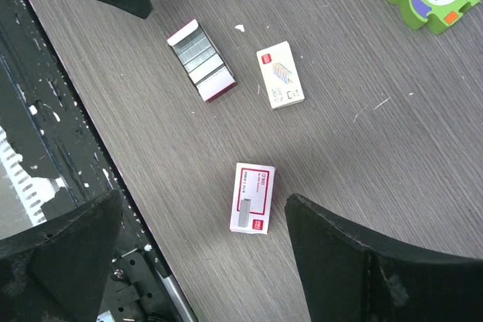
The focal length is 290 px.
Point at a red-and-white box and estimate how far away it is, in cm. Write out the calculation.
Location: (254, 176)
Endpoints: (248, 232), (256, 165)
Apparent size = √((256 − 248)² + (232 − 165)²) = 67 px
True size ≈ 6.5 cm
Depth = focal length × true size / apparent size = 290 × 6.5 / 67 = 28.1 cm
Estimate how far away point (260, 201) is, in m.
0.28
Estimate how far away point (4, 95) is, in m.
0.35
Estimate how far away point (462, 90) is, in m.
0.25
